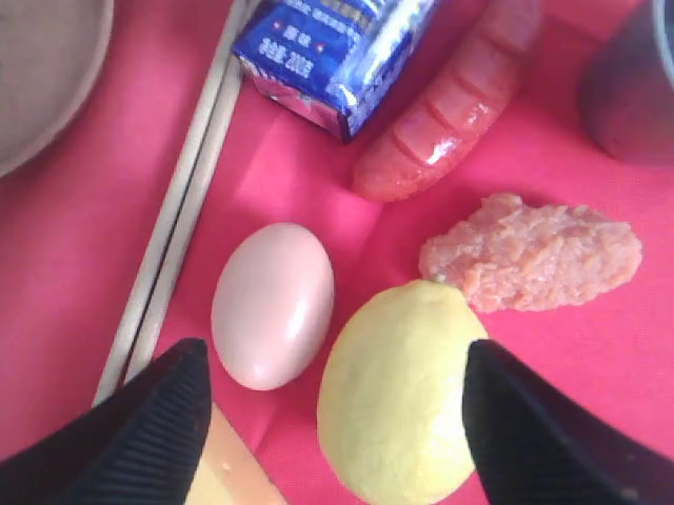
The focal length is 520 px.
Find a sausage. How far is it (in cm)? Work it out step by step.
Position in the image: (476, 84)
Opposite edges: (431, 82), (487, 129)
Size in pixels = sqrt((487 - 431)^2 + (129 - 82)^2) = 73 px
True size: about 2.6 cm
Depth = focal length * true size / size in pixels = 520 * 2.6 / 73 = 18.5 cm
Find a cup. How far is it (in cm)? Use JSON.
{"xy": [626, 94], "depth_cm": 15.7}
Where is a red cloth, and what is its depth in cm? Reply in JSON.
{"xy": [78, 209], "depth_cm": 21.1}
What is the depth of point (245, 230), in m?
0.21
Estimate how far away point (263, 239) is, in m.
0.18
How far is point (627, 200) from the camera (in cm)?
20.0
